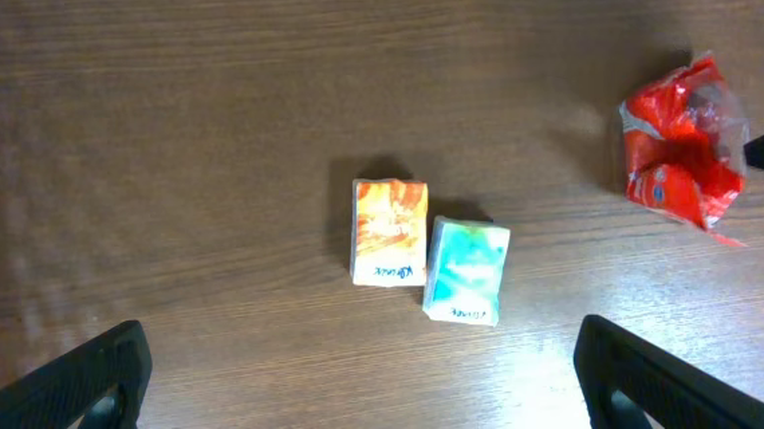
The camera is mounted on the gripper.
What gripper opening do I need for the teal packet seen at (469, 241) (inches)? around 2.1 inches
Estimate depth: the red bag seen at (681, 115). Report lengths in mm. around 311 millimeters
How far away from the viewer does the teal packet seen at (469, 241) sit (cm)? around 31.3 centimeters
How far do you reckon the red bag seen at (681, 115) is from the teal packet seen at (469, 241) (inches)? around 7.0 inches
